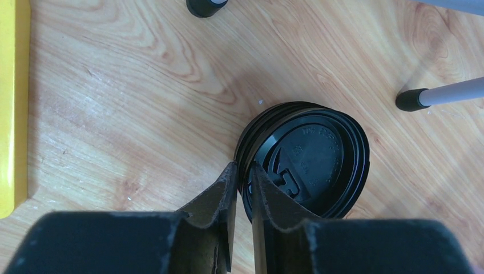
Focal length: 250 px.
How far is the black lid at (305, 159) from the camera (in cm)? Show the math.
Physical span ≈ 9.1 cm
Opposite edges: (236, 161), (369, 158)
Span in the image = √((369 - 236)² + (161 - 158)²) = 133 px
Distance = focal length × physical span / span in the image = 250 × 9.1 / 133 = 17.1 cm
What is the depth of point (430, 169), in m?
0.27
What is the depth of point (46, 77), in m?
0.14
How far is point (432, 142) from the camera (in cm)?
26.0
